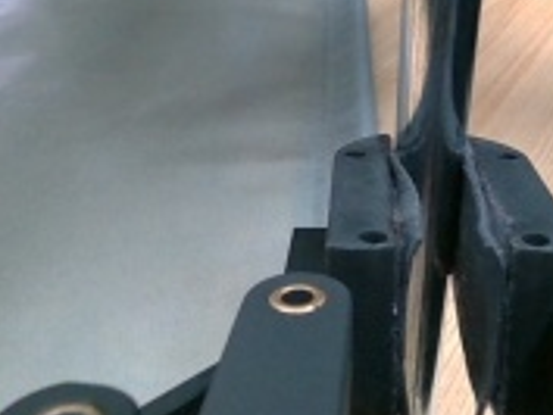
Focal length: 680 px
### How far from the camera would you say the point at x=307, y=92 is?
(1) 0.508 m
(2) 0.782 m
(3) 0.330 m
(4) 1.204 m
3

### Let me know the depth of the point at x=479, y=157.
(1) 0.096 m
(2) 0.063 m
1

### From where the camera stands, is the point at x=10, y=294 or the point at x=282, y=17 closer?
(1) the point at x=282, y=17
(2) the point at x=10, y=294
2

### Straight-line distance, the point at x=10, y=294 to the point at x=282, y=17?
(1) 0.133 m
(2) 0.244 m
2

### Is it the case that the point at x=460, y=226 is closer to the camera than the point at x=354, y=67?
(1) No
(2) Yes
2

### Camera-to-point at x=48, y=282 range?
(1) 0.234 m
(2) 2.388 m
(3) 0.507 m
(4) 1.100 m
1

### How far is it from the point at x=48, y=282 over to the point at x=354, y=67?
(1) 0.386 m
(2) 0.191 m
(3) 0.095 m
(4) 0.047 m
2

